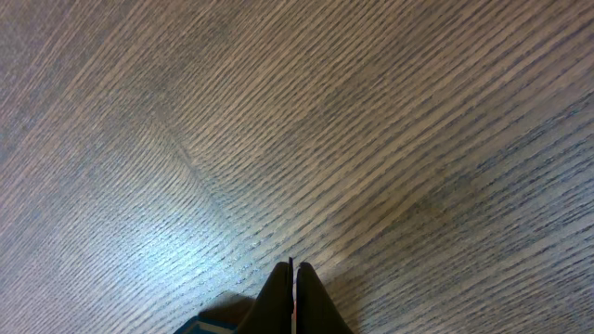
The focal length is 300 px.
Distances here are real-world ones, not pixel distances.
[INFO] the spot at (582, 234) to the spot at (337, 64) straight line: 96 mm
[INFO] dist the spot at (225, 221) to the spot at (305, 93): 63 mm
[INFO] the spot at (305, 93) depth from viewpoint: 116 mm
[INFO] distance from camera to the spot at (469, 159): 101 mm
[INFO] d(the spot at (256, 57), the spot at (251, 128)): 28 mm
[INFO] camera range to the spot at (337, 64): 112 mm
